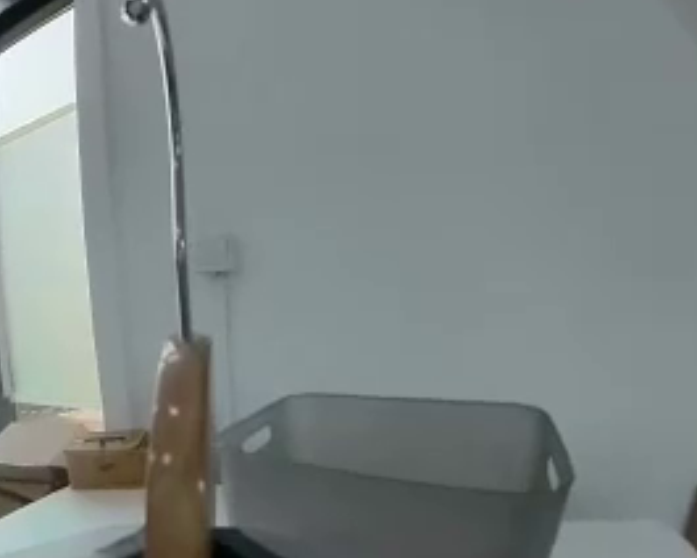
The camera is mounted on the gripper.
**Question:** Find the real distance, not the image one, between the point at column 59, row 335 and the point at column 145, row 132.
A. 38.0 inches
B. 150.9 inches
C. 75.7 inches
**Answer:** A

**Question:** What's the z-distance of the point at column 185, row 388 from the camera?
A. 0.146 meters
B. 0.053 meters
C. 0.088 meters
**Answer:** C

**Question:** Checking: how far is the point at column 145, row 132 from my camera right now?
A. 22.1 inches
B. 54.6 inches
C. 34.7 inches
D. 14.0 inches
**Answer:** C

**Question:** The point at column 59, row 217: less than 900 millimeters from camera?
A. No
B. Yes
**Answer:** A

